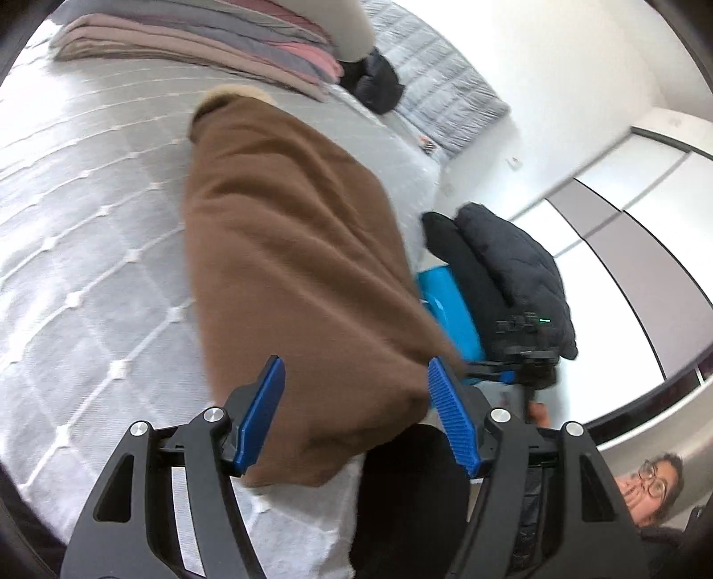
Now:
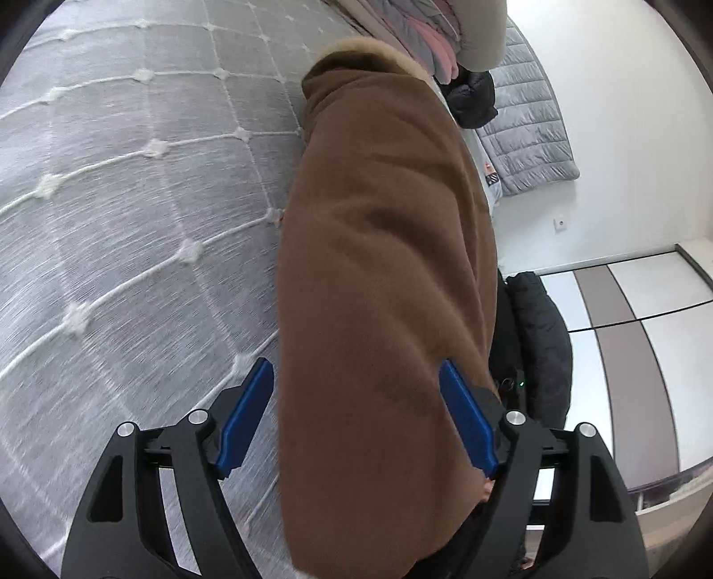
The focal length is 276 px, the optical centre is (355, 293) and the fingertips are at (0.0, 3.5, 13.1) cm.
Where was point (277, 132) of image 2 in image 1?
[179, 177]
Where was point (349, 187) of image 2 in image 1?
[202, 179]
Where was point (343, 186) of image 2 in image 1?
[200, 180]
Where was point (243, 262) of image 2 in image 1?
[168, 255]
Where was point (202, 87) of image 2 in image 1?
[123, 168]
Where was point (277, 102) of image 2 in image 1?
[175, 158]
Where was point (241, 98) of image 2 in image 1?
[149, 165]
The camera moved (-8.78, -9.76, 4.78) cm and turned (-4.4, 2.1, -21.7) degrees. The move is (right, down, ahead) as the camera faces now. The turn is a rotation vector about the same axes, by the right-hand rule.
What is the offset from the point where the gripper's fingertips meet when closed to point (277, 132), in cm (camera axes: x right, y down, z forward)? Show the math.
In image 1: (179, 177)
Lens distortion: too large to triangulate
Depth by eye: about 19.4 cm
Right of the camera: about -6.4 cm
Down from the camera: about -13.4 cm
Offset = (right, down, depth) - fingertips = (-6.4, -13.4, 19.4) - (0.0, 3.5, 13.1) = (-6.4, -16.9, 6.3) cm
Is that point where the fingertips would close? no
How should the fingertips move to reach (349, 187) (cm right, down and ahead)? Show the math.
In image 1: (202, 179)
Lens distortion: too large to triangulate
Depth by eye: about 13.5 cm
Right of the camera: about -0.3 cm
Down from the camera: about -5.5 cm
Offset = (right, down, depth) - fingertips = (-0.3, -5.5, 13.5) - (0.0, 3.5, 13.1) = (-0.3, -9.0, 0.4) cm
Is that point where the fingertips would close? no
